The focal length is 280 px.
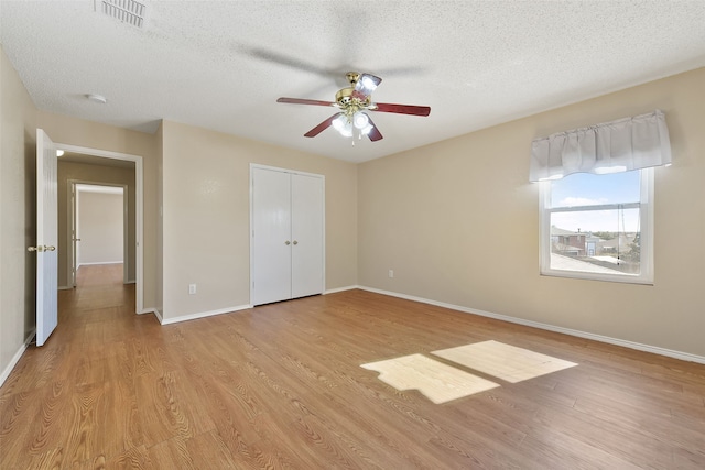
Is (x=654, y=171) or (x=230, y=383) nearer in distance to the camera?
(x=230, y=383)

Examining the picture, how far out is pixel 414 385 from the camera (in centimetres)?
203

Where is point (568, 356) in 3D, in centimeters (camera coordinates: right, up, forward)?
(191, -107, 250)

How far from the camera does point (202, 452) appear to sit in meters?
1.41

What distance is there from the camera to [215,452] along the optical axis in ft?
4.61

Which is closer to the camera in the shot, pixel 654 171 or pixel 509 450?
pixel 509 450

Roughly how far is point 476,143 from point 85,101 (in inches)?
176

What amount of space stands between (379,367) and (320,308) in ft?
6.21

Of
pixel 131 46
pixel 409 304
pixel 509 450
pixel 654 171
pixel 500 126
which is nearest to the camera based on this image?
pixel 509 450

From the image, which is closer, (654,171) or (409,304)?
(654,171)

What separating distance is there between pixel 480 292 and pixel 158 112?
176 inches

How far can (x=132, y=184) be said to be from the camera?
6.06 metres

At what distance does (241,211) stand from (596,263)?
4.29m

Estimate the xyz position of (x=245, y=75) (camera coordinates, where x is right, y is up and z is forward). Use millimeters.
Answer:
(-923, 1373, 2434)

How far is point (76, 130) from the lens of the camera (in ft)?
11.0

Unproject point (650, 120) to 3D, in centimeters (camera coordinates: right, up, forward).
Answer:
(262, 101, 249)

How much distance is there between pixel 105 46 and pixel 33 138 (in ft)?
5.95

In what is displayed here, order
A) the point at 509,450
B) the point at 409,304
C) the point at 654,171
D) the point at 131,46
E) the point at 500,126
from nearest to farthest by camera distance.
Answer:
the point at 509,450
the point at 131,46
the point at 654,171
the point at 500,126
the point at 409,304

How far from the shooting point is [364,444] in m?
1.47

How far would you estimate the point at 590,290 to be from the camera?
2.88 meters

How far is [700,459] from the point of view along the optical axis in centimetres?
135

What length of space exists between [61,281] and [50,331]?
3454mm

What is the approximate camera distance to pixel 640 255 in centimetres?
263
